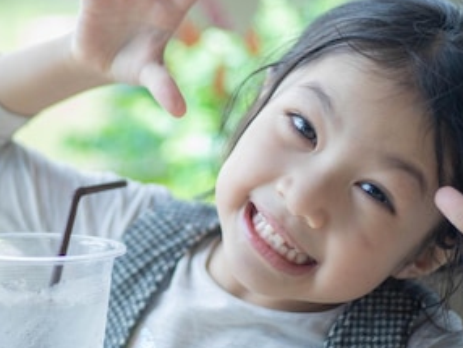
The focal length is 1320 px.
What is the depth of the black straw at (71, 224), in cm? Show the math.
Edges: (124, 179), (49, 286)
Physical span ≈ 11.5 cm
Span in pixels = √((124 − 49)² + (286 − 179)²) = 131 px
Depth = focal length × physical span ÷ span in pixels = 1320 × 11.5 ÷ 131 = 115.9 cm
